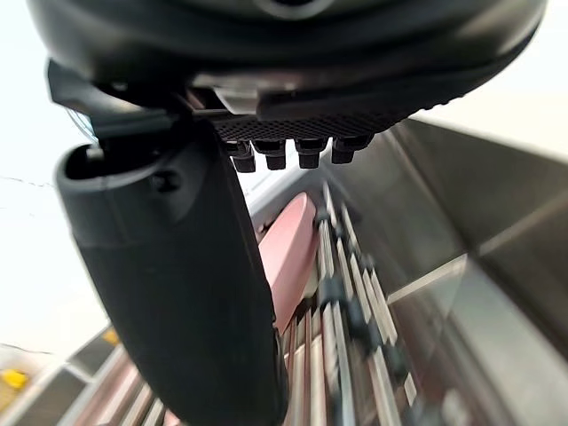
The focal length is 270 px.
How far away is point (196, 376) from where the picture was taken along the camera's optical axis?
0.201 feet

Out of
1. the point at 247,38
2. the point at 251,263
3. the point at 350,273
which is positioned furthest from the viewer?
the point at 350,273

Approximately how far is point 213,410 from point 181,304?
0.034m

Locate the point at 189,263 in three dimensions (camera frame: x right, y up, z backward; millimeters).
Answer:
(-19, -9, -51)

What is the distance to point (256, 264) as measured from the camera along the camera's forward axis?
0.225ft

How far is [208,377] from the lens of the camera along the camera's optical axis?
6.2cm

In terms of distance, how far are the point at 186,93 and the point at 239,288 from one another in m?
0.042

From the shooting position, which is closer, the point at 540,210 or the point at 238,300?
the point at 238,300

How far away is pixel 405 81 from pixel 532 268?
246mm

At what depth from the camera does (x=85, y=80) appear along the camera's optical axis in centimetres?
4.8

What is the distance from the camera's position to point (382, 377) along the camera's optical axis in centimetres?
9.3

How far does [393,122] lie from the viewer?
7.1 centimetres

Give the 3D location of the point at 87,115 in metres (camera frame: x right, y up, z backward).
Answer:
(-0.037, 0.019, -0.049)

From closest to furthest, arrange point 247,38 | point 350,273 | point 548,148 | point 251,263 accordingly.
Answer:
1. point 247,38
2. point 251,263
3. point 350,273
4. point 548,148

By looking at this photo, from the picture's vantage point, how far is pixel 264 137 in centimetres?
8.6

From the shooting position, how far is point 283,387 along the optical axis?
0.083 m

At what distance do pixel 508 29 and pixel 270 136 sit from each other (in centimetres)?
6.0

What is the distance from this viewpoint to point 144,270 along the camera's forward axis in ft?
0.159

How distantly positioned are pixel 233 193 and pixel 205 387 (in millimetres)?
46

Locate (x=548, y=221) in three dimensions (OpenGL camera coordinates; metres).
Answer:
(0.188, -0.004, -0.193)

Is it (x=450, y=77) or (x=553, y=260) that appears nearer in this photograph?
(x=450, y=77)
